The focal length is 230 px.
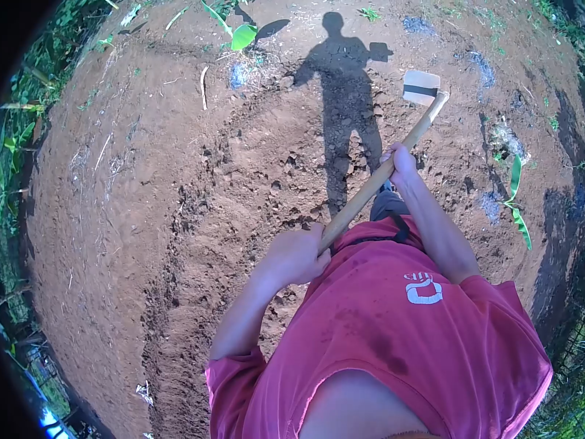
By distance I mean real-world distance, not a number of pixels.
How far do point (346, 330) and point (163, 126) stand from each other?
5.912 ft

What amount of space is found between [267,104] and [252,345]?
1353mm

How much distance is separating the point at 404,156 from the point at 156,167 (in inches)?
65.65

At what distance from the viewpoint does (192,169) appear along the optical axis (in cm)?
156.5

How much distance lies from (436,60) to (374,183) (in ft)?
5.317

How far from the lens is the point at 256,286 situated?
0.330 metres

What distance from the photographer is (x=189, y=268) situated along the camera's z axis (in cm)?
144.4

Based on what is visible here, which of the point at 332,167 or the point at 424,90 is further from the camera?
the point at 332,167

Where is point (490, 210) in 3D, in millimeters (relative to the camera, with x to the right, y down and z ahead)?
(1445, -82, 1181)

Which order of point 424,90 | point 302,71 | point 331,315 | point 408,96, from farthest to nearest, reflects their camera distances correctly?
point 302,71
point 408,96
point 424,90
point 331,315

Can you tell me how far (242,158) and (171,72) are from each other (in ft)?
3.442

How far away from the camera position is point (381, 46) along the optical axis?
122.8 cm

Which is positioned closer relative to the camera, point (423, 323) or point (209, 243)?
point (423, 323)

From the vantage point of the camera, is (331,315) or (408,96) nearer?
(331,315)

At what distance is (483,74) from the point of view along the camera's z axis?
1006 millimetres

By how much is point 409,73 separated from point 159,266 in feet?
6.914

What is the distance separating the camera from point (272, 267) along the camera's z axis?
12.95 inches

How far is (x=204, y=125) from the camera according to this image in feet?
4.935

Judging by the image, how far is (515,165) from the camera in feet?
2.862

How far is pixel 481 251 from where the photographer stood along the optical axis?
1.241 meters

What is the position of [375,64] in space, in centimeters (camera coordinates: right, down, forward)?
(57.1, -117.9, 130.8)

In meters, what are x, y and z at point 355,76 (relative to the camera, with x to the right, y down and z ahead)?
(0.413, -1.034, 1.333)

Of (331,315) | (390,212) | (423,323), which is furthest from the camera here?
(390,212)
